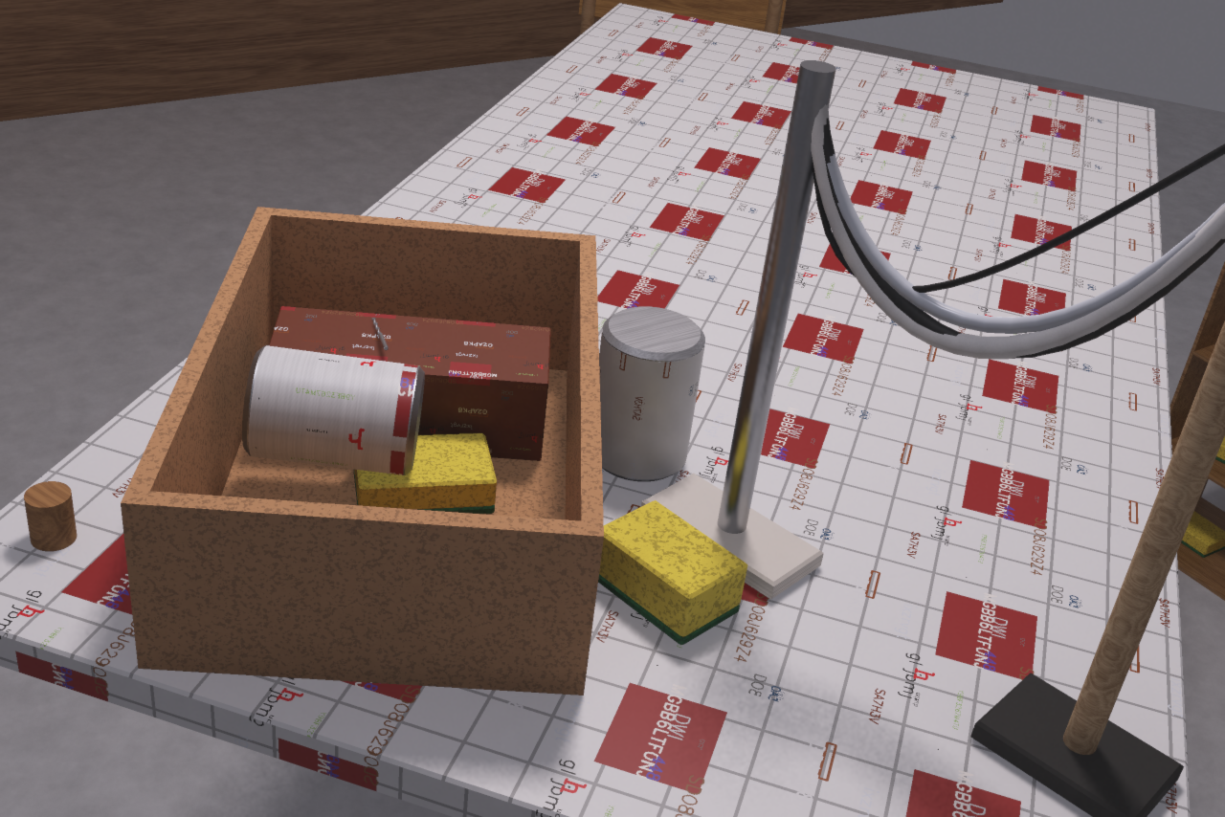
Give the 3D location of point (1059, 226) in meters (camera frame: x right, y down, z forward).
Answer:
(0.483, -0.197, 1.501)

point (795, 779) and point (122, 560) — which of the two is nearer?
point (795, 779)

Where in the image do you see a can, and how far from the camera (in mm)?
[648,391], 972 mm

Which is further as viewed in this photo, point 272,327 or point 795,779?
point 272,327

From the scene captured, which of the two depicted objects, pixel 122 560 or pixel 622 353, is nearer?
pixel 122 560

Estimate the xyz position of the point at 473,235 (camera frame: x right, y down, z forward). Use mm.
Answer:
(-107, -133, 1067)

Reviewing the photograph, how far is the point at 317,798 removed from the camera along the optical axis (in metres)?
1.932

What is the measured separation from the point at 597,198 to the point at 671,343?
49.8 cm

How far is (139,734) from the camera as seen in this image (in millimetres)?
1996

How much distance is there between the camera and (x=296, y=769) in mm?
1971

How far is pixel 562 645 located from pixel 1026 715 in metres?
0.281

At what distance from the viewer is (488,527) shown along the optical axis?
0.759 meters

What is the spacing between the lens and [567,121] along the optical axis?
1.608 m

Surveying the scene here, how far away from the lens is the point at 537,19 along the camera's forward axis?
4.580m

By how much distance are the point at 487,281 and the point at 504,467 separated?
0.536 feet

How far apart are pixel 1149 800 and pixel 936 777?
118mm

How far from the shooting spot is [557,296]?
1.097m

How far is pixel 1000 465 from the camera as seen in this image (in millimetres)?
1087
